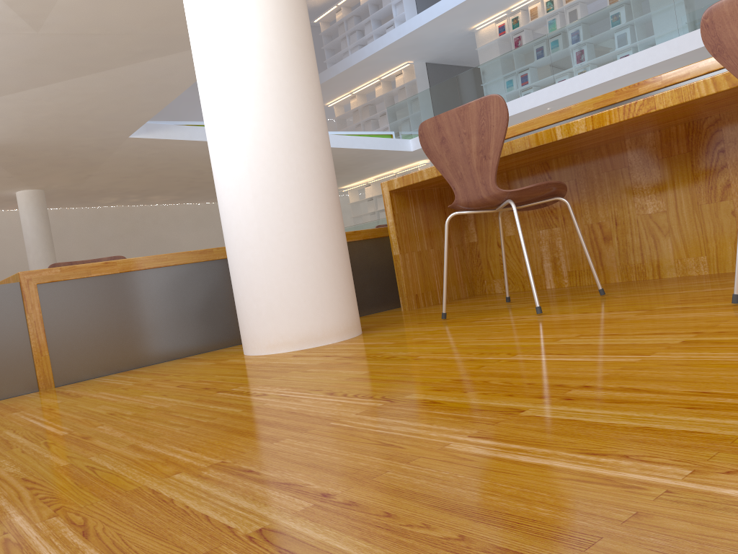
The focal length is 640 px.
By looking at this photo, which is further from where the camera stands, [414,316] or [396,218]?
[396,218]

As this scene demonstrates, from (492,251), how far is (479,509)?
8.38 feet

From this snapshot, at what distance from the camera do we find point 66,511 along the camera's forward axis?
2.59 feet

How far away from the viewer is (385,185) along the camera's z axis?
292cm

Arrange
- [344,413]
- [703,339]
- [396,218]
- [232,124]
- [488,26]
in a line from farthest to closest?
[488,26] > [396,218] > [232,124] > [703,339] > [344,413]

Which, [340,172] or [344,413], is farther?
[340,172]

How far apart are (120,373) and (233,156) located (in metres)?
0.89

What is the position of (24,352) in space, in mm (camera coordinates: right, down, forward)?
(-1165, 254, 2160)

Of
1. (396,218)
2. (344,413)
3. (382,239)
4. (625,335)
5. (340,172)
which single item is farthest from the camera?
(340,172)

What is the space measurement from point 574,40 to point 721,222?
300 inches

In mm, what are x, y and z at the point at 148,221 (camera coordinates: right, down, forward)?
(-4659, -1182, 13523)

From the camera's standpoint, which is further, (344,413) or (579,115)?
(579,115)

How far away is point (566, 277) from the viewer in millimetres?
2774

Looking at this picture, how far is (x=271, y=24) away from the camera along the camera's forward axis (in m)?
2.09

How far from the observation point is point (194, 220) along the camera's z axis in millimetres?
14154

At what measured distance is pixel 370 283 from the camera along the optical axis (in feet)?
10.2

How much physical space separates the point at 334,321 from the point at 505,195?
2.28 feet

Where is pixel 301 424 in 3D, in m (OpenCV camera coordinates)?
(-0.11, 0.24, 1.04)

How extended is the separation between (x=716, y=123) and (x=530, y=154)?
63 cm

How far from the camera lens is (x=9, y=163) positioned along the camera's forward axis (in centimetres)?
888

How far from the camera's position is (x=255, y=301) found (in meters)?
2.12

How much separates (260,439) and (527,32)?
37.1 feet

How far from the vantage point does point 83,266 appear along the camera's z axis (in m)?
2.29
